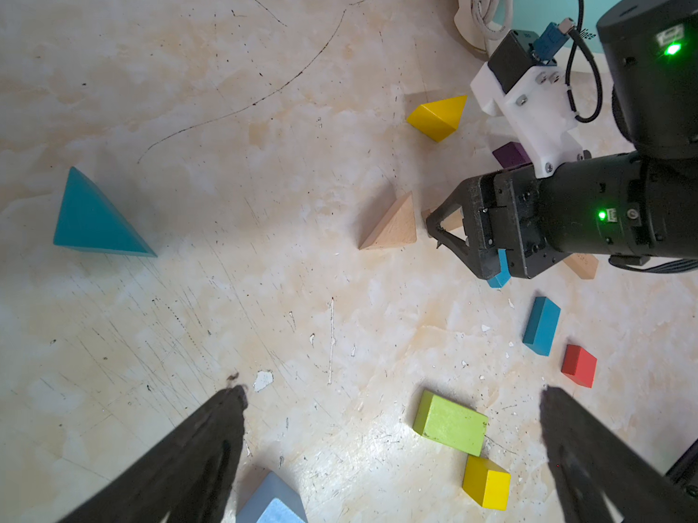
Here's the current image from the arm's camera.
1. Determine if the end effector, advanced 30 centimeters along its pointing direction, would still be short of the red block.
No
2. With respect to the gripper, is the red block located on the left or on the right?
It's right for the red block.
